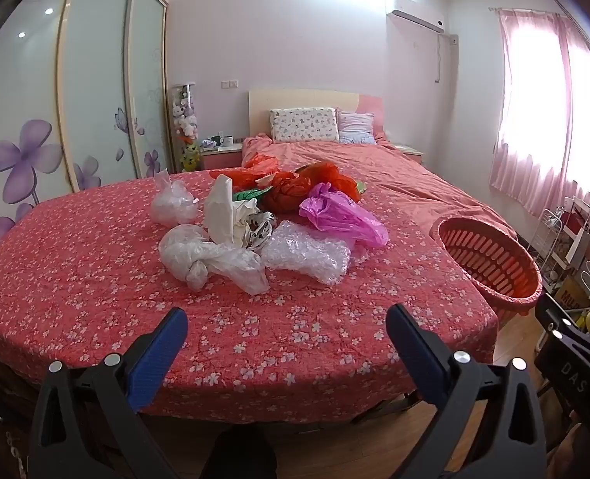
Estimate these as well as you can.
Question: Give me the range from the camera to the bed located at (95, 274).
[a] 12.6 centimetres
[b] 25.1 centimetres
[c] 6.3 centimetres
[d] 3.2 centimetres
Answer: [b]

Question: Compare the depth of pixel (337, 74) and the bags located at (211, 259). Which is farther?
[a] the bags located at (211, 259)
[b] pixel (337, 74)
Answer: [b]

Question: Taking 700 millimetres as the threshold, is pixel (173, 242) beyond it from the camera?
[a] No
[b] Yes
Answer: [a]

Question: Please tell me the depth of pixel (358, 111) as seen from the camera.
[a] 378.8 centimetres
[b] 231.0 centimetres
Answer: [b]

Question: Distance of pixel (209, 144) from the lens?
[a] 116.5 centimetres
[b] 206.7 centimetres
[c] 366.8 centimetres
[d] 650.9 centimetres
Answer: [b]

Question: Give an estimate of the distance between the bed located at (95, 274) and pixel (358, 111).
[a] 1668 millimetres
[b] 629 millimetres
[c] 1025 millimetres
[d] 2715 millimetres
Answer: [d]

